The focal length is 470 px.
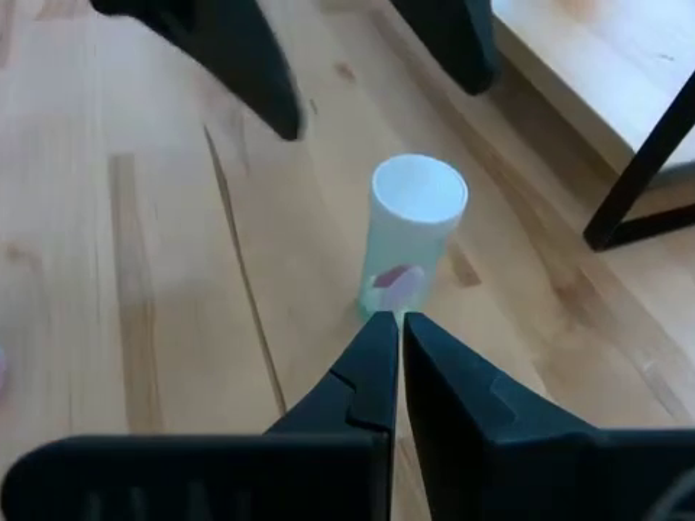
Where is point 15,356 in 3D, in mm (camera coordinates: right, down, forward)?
(-107, 31, 154)

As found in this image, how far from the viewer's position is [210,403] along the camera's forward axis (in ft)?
0.486

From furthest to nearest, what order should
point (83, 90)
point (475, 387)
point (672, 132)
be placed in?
1. point (83, 90)
2. point (672, 132)
3. point (475, 387)

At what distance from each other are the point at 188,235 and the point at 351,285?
68 millimetres

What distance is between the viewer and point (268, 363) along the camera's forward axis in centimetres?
15.8

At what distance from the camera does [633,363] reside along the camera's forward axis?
0.166 meters

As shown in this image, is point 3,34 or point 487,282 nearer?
point 487,282

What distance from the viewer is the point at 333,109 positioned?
0.810 feet

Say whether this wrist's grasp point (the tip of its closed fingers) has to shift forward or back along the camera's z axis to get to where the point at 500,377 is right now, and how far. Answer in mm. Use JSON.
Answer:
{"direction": "back", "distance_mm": 35}

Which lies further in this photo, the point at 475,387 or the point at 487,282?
the point at 487,282

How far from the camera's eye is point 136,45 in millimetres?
271

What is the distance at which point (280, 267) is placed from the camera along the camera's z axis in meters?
0.183

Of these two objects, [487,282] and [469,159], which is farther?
[469,159]

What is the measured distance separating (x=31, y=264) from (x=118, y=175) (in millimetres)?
52

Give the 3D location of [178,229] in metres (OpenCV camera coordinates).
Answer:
(-0.067, -0.012, 0.190)

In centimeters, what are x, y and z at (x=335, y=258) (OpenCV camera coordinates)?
(-0.5, -0.1, 18.7)

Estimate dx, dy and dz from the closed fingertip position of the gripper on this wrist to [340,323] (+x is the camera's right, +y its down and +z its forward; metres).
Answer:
(-0.016, 0.004, 0.060)

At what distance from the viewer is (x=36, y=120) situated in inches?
8.85

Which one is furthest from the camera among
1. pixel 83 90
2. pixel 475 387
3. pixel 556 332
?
pixel 83 90

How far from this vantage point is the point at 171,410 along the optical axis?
0.146 meters

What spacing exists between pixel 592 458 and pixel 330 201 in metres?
0.177

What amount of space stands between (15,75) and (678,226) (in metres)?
0.334

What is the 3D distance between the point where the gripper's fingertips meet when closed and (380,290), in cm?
4.2

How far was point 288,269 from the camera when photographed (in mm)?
182

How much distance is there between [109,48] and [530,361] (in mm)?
272

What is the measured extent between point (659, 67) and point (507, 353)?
0.157 m

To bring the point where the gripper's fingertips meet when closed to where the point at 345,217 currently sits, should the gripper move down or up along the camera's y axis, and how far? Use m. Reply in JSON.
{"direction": "up", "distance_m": 0.037}
